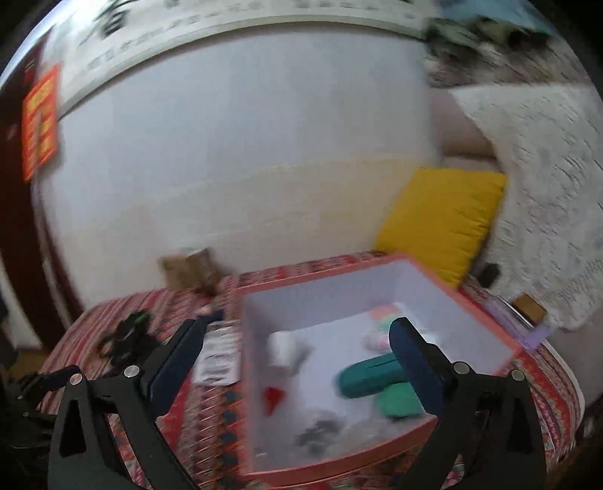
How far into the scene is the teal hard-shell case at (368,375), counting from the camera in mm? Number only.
273
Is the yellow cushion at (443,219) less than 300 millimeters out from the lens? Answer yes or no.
No.
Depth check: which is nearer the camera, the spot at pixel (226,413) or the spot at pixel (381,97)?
spot at pixel (226,413)
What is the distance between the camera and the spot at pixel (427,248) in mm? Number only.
554
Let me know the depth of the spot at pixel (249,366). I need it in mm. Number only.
276
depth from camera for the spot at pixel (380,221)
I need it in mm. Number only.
774
